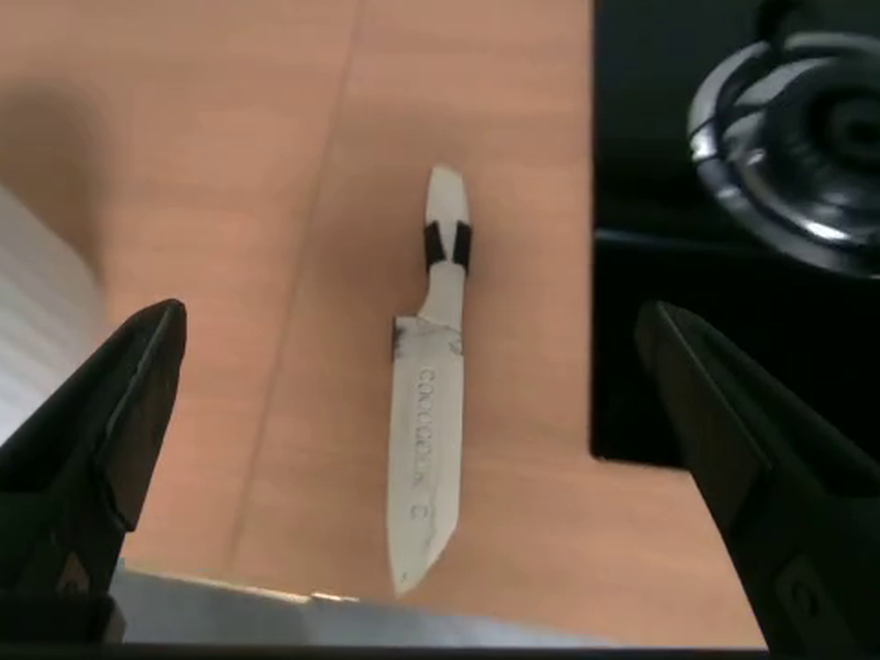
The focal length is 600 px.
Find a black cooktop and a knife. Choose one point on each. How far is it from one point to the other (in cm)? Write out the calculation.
Black cooktop: pixel (844, 318), depth ≈ 36.8 cm
Knife: pixel (429, 340), depth ≈ 36.7 cm
Difference in the image plane ≈ 26.1 cm
Depth difference = 36.8 − 36.7 = 0.1 cm
Straight-line distance = √(difference in the image plane² + depth difference²) = √(26.1² + 0.1²) = 26.1 cm
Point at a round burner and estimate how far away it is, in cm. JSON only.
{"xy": [820, 121], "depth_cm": 41.0}
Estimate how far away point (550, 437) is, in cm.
35.3
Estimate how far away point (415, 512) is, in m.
0.329
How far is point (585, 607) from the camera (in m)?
0.314
